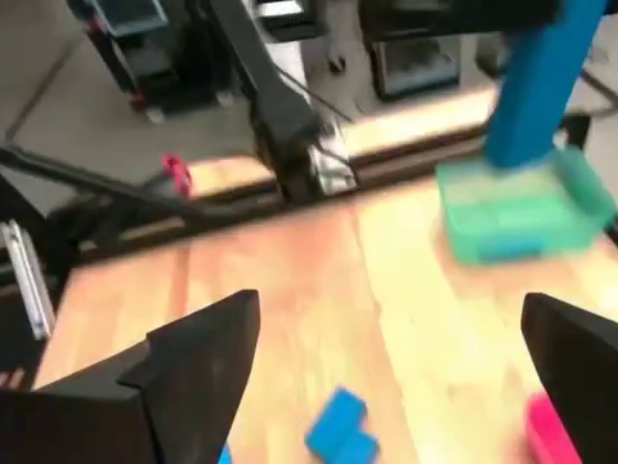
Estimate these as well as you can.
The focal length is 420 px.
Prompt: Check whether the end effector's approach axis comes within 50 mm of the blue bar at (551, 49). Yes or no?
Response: No.

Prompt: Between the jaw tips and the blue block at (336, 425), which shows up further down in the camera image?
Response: The blue block at (336, 425).

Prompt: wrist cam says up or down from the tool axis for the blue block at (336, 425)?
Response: down

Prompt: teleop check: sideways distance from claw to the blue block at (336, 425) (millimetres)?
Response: left 31

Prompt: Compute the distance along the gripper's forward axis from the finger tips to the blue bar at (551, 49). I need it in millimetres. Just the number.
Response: 78

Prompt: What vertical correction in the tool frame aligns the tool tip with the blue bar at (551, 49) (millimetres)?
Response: up 67

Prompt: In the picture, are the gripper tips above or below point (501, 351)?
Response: Above.

